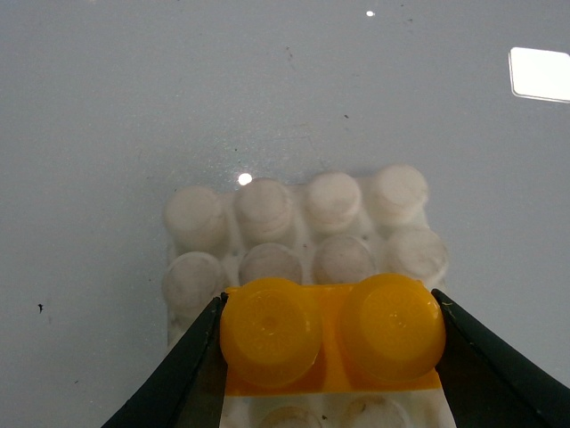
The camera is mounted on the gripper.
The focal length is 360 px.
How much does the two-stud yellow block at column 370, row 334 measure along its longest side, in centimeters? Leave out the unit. 5.2
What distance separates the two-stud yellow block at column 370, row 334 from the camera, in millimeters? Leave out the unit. 88
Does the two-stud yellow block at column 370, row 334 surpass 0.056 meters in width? No
